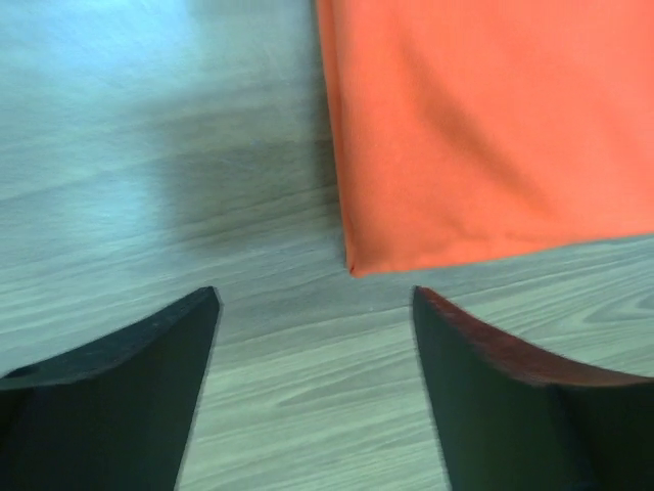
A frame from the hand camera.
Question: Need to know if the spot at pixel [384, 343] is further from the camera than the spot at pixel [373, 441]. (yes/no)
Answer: no

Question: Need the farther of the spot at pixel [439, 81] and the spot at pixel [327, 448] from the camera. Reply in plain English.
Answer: Measured from the camera, the farther of the spot at pixel [439, 81] and the spot at pixel [327, 448] is the spot at pixel [327, 448].

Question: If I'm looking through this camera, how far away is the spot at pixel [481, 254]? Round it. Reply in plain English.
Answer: The camera sees the spot at pixel [481, 254] at a depth of 17 centimetres.

